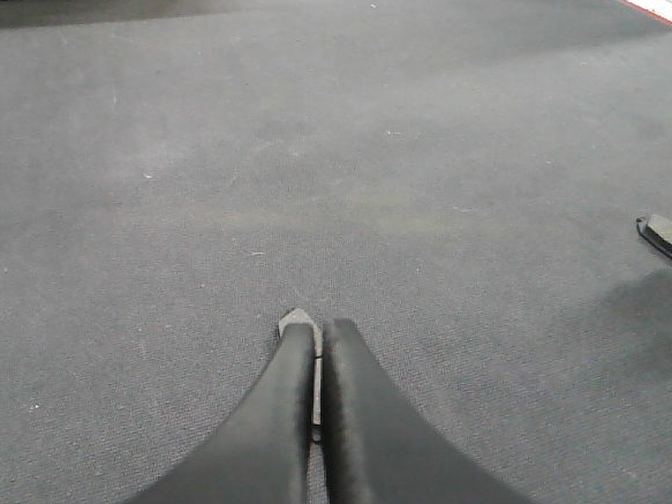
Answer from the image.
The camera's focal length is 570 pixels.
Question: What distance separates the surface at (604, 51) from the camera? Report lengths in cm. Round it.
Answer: Somewhere near 86cm.

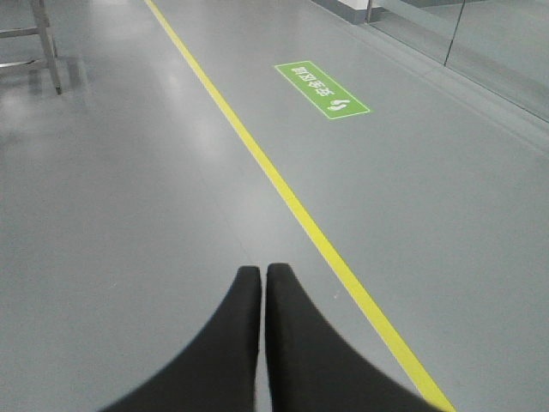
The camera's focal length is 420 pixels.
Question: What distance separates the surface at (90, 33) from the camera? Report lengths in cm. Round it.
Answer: Somewhere near 305cm.

